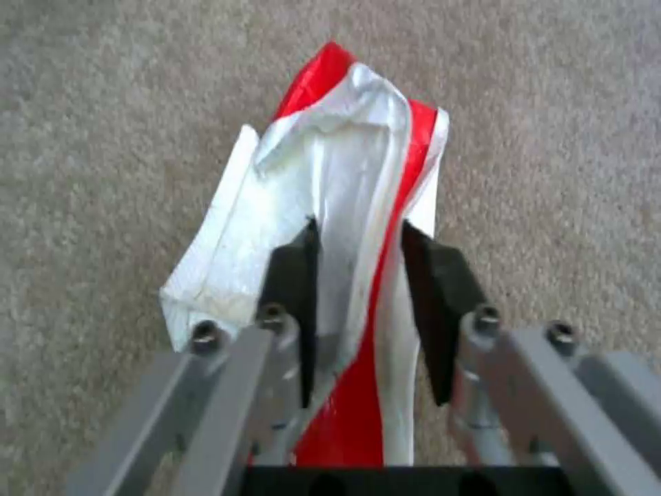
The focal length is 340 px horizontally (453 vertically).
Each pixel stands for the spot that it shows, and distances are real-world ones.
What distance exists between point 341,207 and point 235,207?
4.3 centimetres

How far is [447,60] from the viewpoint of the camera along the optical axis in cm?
18.0

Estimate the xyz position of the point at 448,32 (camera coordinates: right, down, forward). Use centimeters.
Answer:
(6.6, -9.1, 18.7)

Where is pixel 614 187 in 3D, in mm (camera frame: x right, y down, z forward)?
(150, -25, 176)

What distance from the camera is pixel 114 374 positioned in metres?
0.112

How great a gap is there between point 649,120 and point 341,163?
0.645ft

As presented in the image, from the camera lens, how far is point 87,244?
0.122 m

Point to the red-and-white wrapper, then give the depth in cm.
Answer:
(344, 228), 12.8 cm

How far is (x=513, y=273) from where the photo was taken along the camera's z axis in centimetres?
14.9

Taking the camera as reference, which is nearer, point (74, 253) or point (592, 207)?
point (74, 253)

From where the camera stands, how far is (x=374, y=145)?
0.132 metres

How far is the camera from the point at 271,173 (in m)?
0.138

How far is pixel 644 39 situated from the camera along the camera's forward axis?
21.8 centimetres

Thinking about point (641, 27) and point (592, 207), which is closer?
point (592, 207)

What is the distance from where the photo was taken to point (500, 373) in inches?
2.88

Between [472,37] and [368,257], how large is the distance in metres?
0.131

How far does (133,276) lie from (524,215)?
17.1 centimetres

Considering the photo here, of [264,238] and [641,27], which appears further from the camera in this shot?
[641,27]
